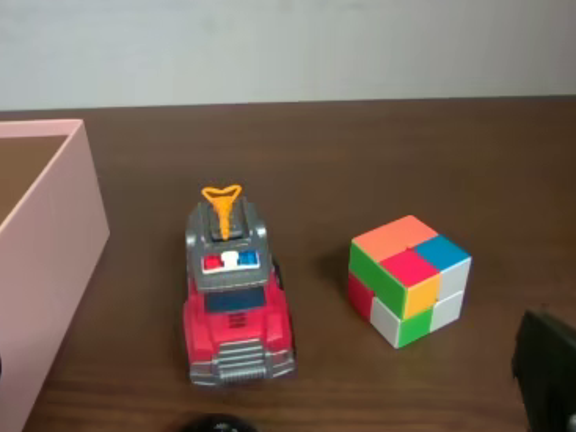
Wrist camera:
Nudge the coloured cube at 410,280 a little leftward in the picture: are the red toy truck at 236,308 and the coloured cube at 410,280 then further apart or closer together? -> Closer together.
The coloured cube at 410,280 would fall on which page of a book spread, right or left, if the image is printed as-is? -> Right.
